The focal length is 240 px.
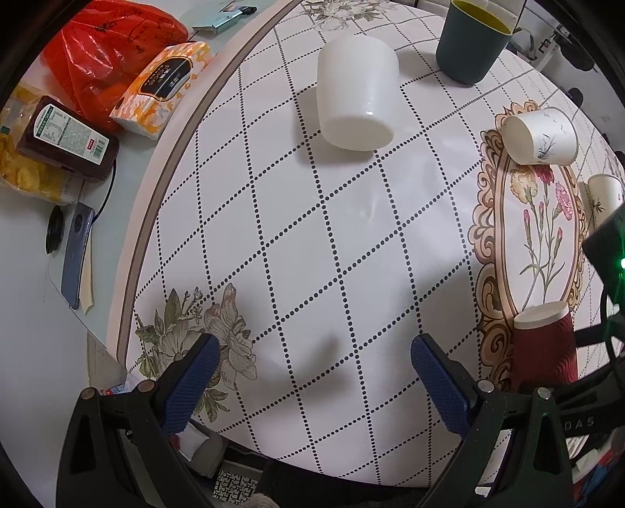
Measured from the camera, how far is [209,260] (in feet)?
0.681

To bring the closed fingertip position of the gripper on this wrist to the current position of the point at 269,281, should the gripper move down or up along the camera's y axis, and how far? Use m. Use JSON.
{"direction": "up", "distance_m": 0.021}

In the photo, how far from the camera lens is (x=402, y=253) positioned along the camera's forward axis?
0.622ft

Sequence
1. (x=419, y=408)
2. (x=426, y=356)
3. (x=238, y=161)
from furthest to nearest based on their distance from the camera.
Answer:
1. (x=238, y=161)
2. (x=419, y=408)
3. (x=426, y=356)

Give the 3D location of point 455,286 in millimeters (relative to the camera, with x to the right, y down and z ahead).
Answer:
(123, 19, 183)

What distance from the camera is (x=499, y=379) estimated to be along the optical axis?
0.170m

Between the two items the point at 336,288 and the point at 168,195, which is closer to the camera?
the point at 336,288

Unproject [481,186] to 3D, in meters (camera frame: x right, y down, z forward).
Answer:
(0.163, -0.076, 0.183)

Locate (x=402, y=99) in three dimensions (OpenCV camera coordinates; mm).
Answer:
(93, -175, 196)

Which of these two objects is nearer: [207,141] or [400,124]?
[400,124]

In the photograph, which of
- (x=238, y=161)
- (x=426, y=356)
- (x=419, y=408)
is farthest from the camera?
(x=238, y=161)

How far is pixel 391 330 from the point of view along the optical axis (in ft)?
0.613

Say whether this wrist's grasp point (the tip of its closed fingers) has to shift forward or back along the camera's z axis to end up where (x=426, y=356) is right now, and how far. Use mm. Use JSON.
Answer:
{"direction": "back", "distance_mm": 38}

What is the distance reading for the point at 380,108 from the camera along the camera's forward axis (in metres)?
0.144

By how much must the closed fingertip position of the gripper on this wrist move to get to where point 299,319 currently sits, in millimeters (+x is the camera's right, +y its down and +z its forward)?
(-12, 10, 65)

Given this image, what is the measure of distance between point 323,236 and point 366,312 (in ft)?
0.235

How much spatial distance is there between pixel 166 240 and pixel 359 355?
0.716 ft

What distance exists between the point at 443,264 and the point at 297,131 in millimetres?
182

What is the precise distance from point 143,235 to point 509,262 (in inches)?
15.24

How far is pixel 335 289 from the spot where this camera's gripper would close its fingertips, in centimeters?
6.7

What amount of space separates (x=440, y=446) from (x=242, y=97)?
44.1cm

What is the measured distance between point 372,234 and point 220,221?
5.39 inches

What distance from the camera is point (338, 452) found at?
184 millimetres

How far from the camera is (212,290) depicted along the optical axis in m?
0.206

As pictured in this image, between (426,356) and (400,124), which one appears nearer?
(426,356)

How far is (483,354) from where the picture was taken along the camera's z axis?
0.175 m

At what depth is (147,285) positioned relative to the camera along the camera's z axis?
0.215 m
